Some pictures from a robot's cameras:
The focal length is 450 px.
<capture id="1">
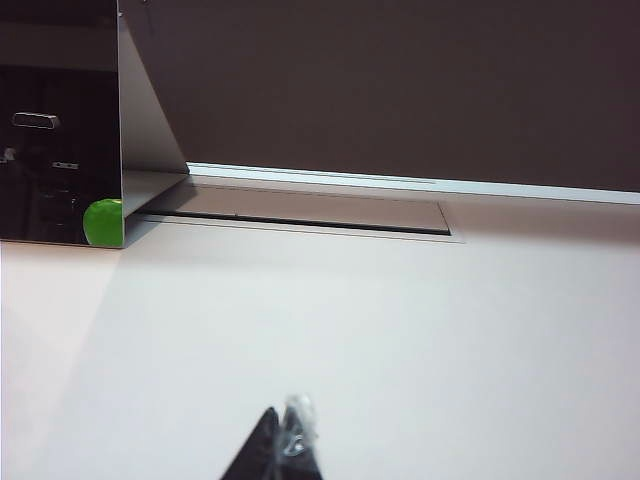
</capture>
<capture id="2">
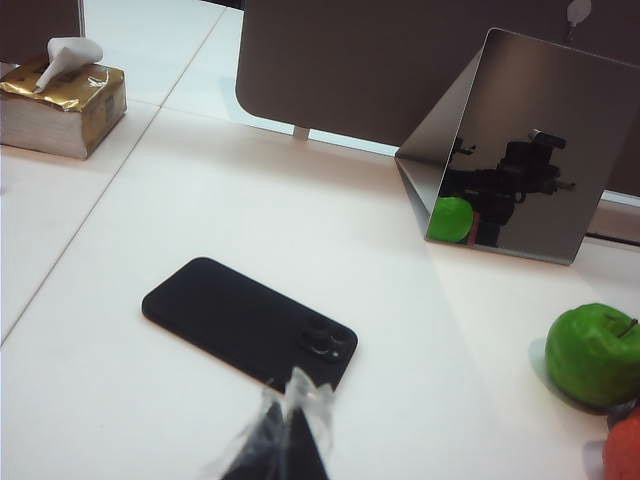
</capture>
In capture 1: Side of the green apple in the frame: left.
